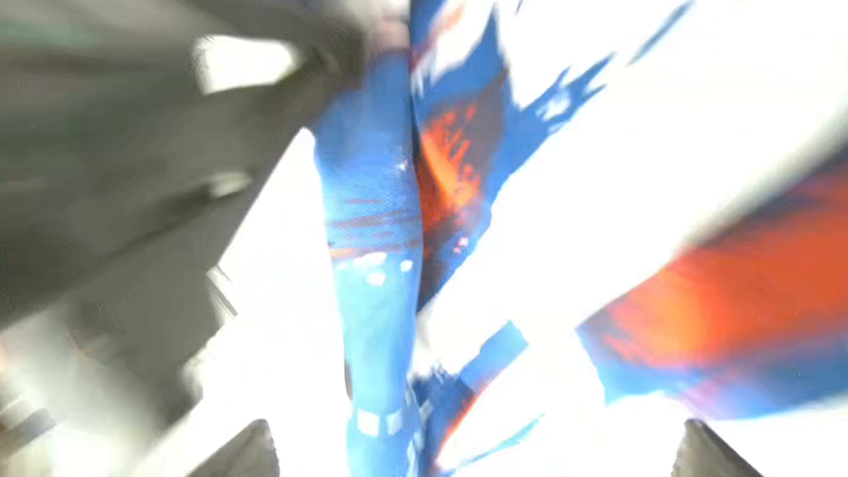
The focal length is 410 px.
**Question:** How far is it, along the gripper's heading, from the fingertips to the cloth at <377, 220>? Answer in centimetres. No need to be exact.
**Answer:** That'd be 7 centimetres.

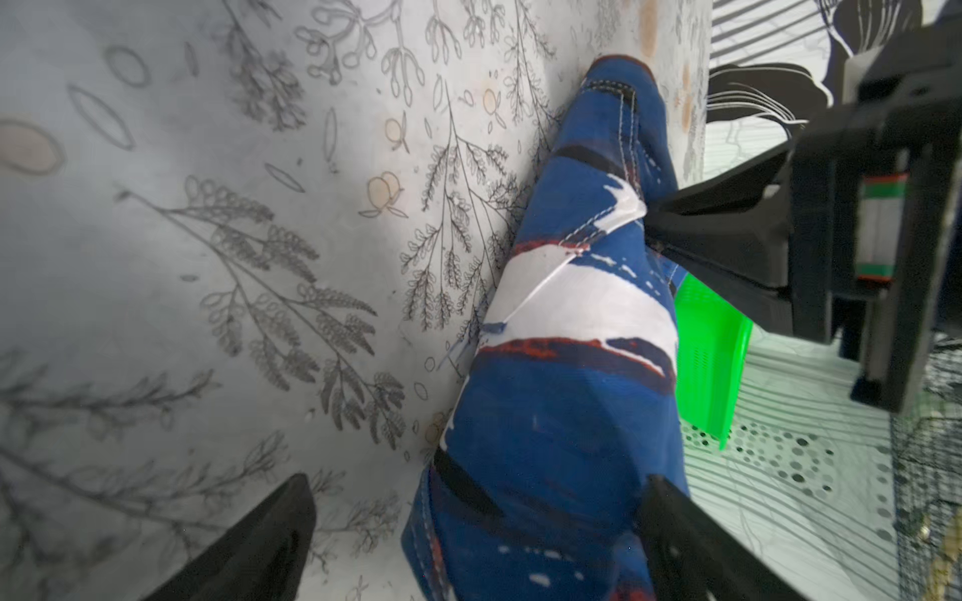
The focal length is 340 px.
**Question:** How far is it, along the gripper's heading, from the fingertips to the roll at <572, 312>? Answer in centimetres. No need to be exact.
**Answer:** That'd be 5 centimetres.

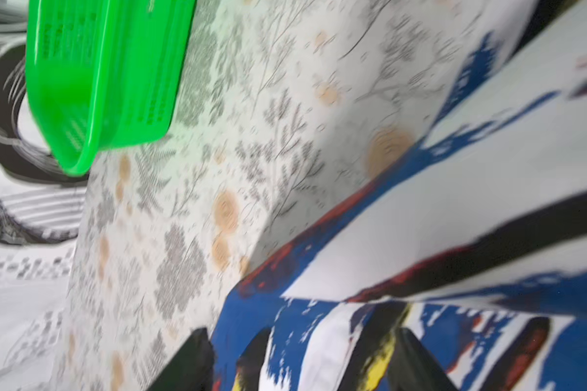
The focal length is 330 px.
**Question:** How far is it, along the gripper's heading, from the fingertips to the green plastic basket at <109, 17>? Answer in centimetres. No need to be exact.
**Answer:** That'd be 23 centimetres.

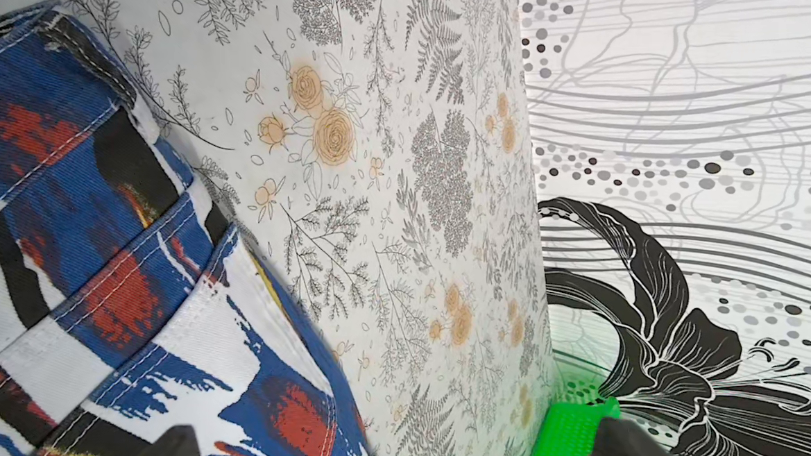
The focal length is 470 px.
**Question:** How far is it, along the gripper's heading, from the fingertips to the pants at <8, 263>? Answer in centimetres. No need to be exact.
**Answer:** That'd be 8 centimetres.

